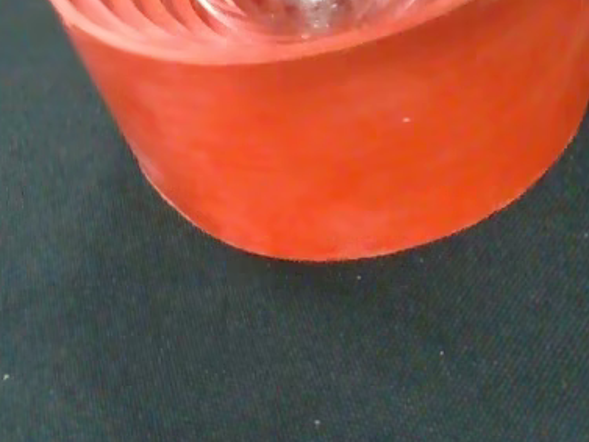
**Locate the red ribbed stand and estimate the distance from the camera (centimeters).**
(352,130), 14.0 cm

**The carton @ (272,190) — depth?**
I don't see a carton.

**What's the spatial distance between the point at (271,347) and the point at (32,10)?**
about 11.8 cm

